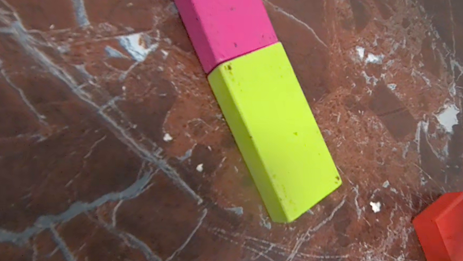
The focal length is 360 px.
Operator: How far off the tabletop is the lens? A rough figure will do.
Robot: Around 13 centimeters.
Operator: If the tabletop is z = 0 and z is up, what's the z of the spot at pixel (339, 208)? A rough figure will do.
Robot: Around 0 centimeters.
